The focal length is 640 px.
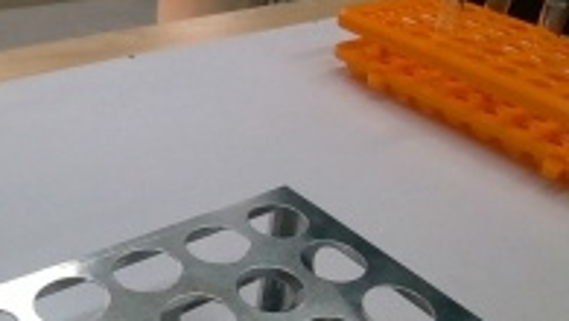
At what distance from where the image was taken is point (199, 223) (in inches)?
7.37

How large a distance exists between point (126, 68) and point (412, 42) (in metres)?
0.204

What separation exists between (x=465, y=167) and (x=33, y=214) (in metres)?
0.253

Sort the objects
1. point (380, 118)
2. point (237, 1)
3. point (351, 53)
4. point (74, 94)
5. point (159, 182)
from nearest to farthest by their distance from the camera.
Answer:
point (159, 182) < point (74, 94) < point (380, 118) < point (351, 53) < point (237, 1)

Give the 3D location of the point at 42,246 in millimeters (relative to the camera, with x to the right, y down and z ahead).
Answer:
(-111, 39, 279)

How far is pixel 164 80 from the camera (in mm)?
455

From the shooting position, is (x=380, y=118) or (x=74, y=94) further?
(x=380, y=118)

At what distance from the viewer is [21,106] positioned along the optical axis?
1.283 ft

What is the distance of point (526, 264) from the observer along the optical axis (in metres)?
0.325

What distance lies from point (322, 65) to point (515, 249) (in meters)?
0.234

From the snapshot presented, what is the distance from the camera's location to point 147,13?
252.7cm

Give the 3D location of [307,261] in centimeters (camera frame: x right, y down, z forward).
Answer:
(0.6, 3.0, 18.9)

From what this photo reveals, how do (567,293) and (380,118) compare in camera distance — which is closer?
(567,293)

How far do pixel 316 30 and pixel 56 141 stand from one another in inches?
11.74

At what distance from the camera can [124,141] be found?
14.60 inches

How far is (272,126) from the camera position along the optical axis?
414mm

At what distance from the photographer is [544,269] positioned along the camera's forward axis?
322 millimetres

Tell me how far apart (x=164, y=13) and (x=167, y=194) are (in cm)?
218.7

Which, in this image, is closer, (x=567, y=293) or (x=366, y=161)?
(x=567, y=293)

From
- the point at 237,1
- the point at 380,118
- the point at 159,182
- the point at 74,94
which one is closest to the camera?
the point at 159,182

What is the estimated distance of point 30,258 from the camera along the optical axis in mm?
271

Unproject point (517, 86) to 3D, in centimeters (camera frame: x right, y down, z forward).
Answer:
(13.7, -4.4, 39.8)

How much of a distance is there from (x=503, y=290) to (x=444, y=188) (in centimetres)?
8.5
